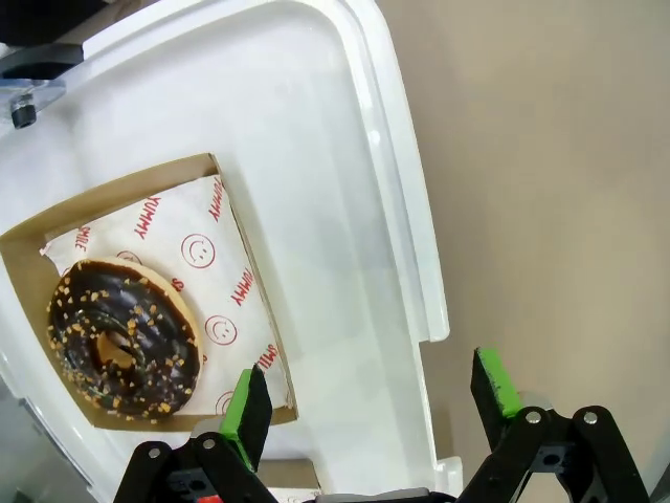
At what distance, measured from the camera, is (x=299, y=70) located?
0.494ft

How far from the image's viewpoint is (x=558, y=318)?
0.658 feet

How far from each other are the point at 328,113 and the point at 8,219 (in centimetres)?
20.2

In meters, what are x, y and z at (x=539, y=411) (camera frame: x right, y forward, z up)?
(0.058, 0.090, -0.043)

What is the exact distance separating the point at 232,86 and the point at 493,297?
170 mm

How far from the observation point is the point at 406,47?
15.4 centimetres

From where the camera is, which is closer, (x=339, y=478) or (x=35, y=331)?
(x=35, y=331)

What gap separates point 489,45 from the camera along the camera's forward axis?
0.497 ft

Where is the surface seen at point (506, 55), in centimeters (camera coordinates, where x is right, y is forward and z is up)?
(8.4, 15.3, 9.8)

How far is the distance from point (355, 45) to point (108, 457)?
12.94 inches

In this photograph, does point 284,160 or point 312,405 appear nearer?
point 284,160

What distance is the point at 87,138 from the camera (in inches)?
6.24

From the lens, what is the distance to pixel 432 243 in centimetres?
15.6

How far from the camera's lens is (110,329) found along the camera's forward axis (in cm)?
16.7

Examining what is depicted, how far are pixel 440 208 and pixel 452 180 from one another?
1.5cm

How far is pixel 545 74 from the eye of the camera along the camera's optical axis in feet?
0.51

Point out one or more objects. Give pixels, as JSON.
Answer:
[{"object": "chocolate sprinkled donut", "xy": [121, 337]}]

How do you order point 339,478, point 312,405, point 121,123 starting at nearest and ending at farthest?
point 121,123, point 312,405, point 339,478
